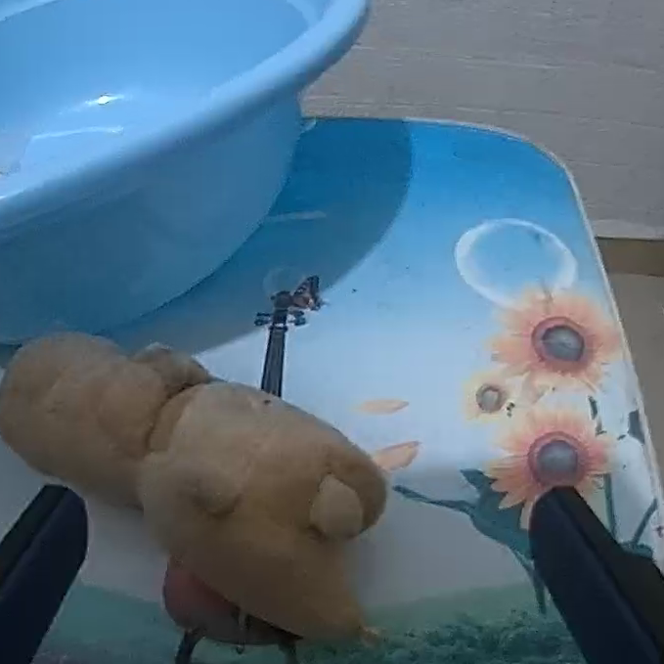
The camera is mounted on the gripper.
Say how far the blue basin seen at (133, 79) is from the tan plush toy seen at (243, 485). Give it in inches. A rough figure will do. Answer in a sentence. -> The distance of the blue basin seen at (133, 79) from the tan plush toy seen at (243, 485) is about 10 in.
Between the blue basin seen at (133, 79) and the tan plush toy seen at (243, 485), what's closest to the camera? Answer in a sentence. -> Comparing the blue basin seen at (133, 79) with the tan plush toy seen at (243, 485), the nearer to the camera is the tan plush toy.
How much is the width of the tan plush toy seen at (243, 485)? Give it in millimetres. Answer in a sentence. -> The tan plush toy seen at (243, 485) has a width of 43 mm.
